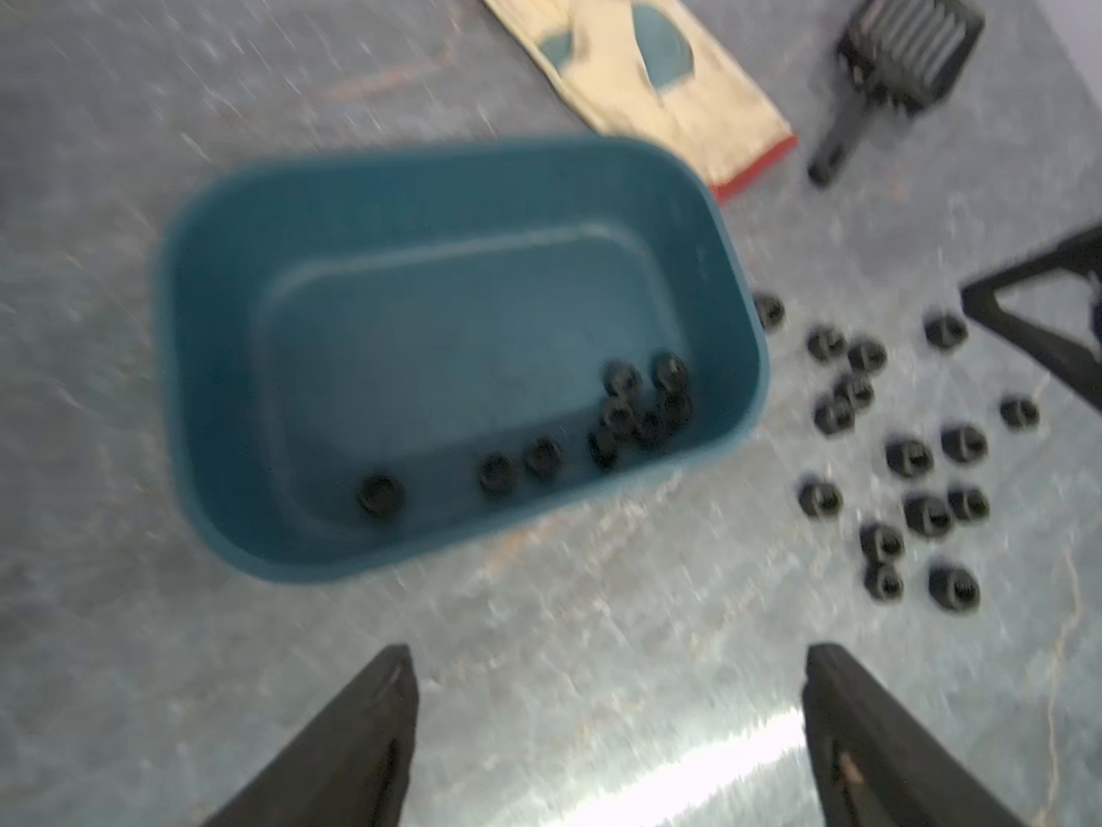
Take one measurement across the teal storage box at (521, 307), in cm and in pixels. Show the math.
Physical span ≈ 24.4 cm
Edge pixels: (166, 408), (731, 249)
Span in pixels = √((731 - 166)² + (408 - 249)²) = 587 px
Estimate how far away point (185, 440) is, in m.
0.176
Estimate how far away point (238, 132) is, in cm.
28.0
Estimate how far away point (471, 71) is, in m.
0.330
